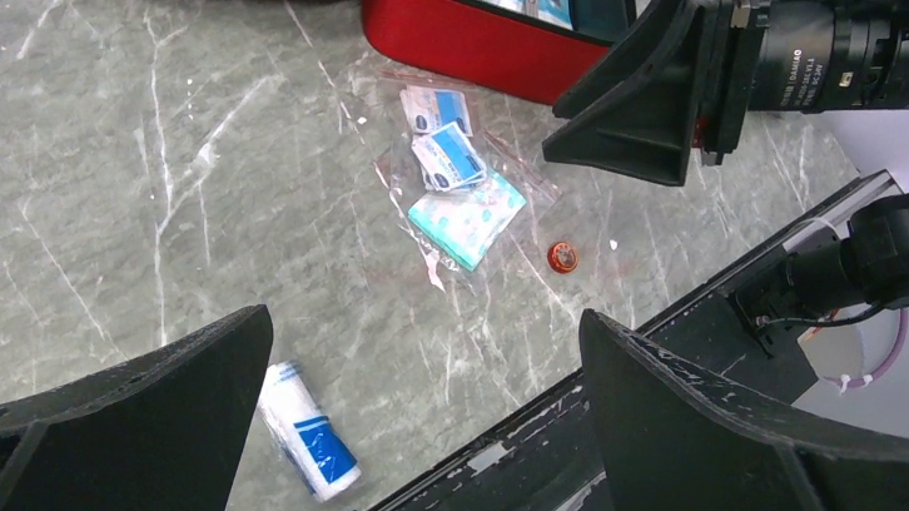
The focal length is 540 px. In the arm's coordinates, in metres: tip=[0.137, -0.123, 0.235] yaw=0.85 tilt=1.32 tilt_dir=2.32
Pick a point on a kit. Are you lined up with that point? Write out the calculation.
Kit: pixel (441, 30)
Where the gripper would land if lowered vertically: (308, 409)
Offset right in the picture ≈ 0.065 m
Offset up in the picture ≈ 0.291 m
Picture right, in the arm's axes = (cos(yaw), sin(yaw)) = (cos(0.85), sin(0.85)) = (0.660, 0.751)
Picture up, in the arm's axes = (-sin(yaw), cos(yaw)) = (-0.751, 0.660)
Move = offset right · picture right + offset up · picture up = 0.065 · (0.660, 0.751) + 0.291 · (-0.751, 0.660) = (-0.176, 0.241) m
New position = tip + move = (0.137, -0.123) + (-0.176, 0.241) = (-0.039, 0.118) m
Distance to move = √((-0.176)² + 0.241²) = 0.298 m
Lined up (within 0.02 m)? 0.298 ≥ 0.02, so no
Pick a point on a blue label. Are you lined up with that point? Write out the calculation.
Blue label: pixel (334, 460)
Where the gripper would land if lowered vertically: (308, 409)
Offset right in the picture ≈ 0.017 m
Offset up in the picture ≈ -0.027 m
Picture right, in the arm's axes = (cos(yaw), sin(yaw)) = (cos(0.85), sin(0.85)) = (0.660, 0.751)
Picture up, in the arm's axes = (-sin(yaw), cos(yaw)) = (-0.751, 0.660)
Move = offset right · picture right + offset up · picture up = 0.017 · (0.660, 0.751) + (-0.027) · (-0.751, 0.660) = (0.031, -0.005) m
New position = tip + move = (0.137, -0.123) + (0.031, -0.005) = (0.168, -0.128) m
Distance to move = √(0.031² + (-0.005)²) = 0.031 m
Lined up (within 0.02 m)? 0.031 ≥ 0.02, so no
